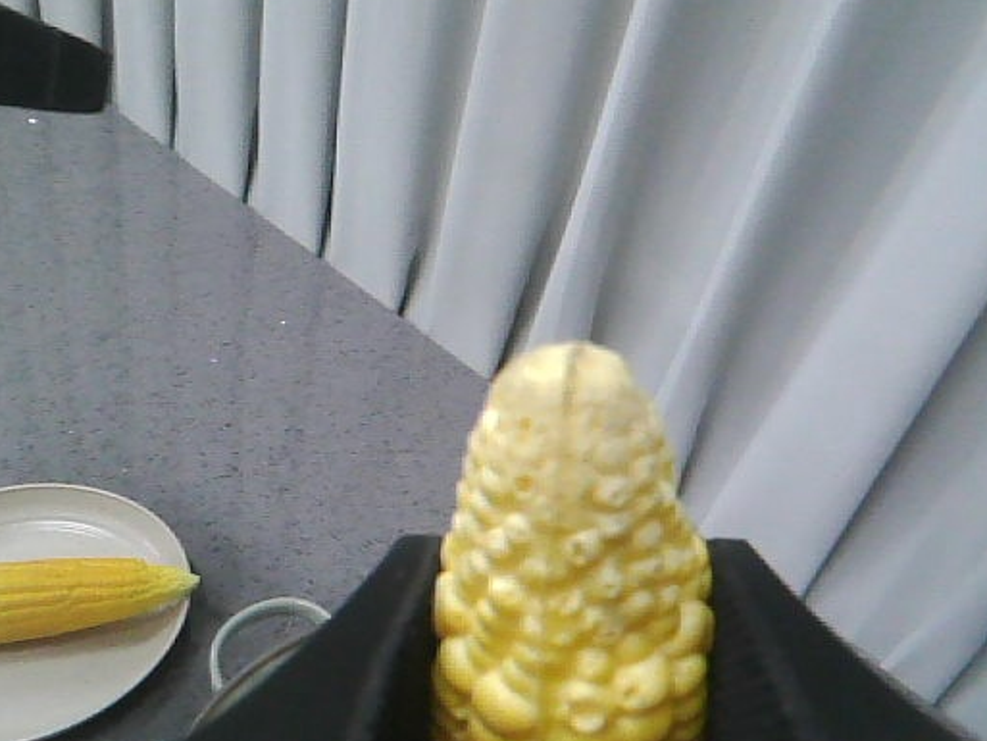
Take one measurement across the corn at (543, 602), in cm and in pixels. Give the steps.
True size ≈ 3.0 cm
Endpoints: (435, 602), (705, 602)
Size in pixels = 705 - 435 = 270 px
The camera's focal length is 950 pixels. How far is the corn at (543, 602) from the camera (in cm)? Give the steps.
Distance = focal length × true size / size in pixels = 950 × 3.0 / 270 = 10.6 cm
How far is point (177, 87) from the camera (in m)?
1.02
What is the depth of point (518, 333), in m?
0.87
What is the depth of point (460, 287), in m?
0.86
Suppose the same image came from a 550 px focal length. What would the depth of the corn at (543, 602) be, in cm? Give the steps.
Distance = focal length × true size / size in pixels = 550 × 3.0 / 270 = 6.1 cm
